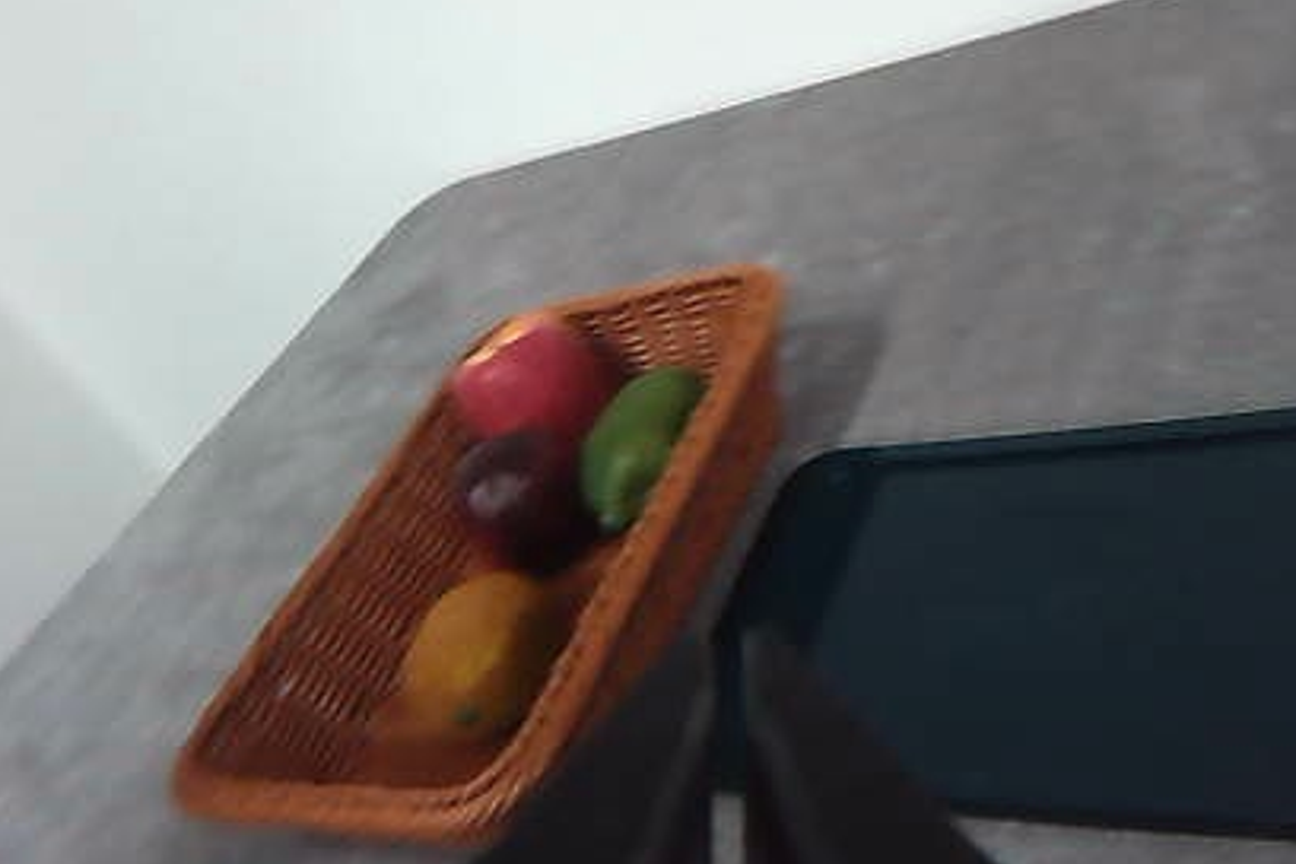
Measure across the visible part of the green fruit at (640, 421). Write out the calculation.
Real size: about 7.0 cm
Edges: (595, 513), (667, 368)
Size in pixels = sqrt((667 - 595)^2 + (513 - 368)^2) = 162 px
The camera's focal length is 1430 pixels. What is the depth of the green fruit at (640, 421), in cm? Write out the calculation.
Distance = focal length * real size / size in pixels = 1430 * 7.0 / 162 = 61.8 cm
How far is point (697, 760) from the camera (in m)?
0.102
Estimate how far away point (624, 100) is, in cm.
100.9
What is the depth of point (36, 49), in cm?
117.1
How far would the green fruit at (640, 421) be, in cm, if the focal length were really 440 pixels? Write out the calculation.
Distance = focal length * real size / size in pixels = 440 * 7.0 / 162 = 19.0 cm
